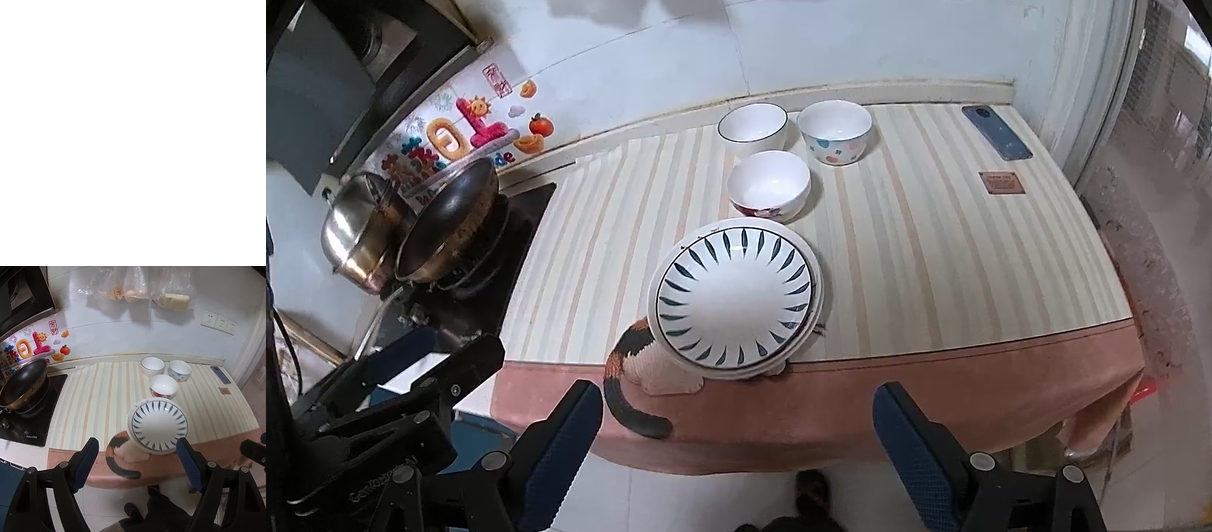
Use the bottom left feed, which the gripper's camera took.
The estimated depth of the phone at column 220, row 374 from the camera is 603 mm.
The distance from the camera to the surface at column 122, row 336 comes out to 546 mm.
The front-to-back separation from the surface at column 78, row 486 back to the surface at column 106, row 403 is 414 mm.
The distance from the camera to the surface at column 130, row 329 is 518 mm.
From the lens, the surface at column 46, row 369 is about 410 mm away.
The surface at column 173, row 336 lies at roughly 549 mm from the camera.
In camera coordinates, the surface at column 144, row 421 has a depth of 400 mm.
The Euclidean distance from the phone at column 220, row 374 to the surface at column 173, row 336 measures 361 mm.
